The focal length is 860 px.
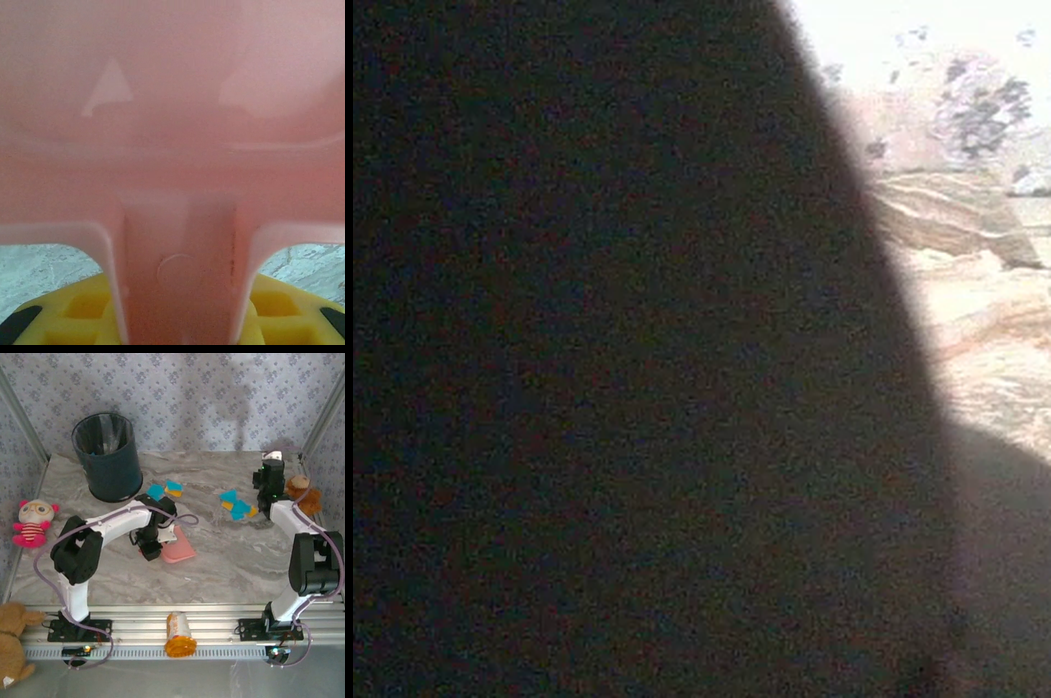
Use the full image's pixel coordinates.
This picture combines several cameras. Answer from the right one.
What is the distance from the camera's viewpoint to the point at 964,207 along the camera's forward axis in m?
0.419

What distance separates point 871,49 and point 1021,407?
0.171 metres

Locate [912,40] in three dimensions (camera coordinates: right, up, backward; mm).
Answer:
(94, 139, -375)

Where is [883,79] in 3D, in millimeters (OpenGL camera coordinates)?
(84, 125, -388)

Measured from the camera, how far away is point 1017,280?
0.390 meters

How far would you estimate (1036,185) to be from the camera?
456 millimetres

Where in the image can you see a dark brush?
[496, 358]

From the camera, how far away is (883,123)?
40.9 centimetres

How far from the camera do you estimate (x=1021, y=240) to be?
409mm

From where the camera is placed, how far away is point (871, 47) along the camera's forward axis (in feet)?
1.227

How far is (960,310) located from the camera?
0.376 meters

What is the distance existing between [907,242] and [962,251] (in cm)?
2.7

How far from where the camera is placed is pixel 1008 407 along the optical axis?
1.131 ft

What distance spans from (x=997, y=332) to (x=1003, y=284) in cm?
3.1
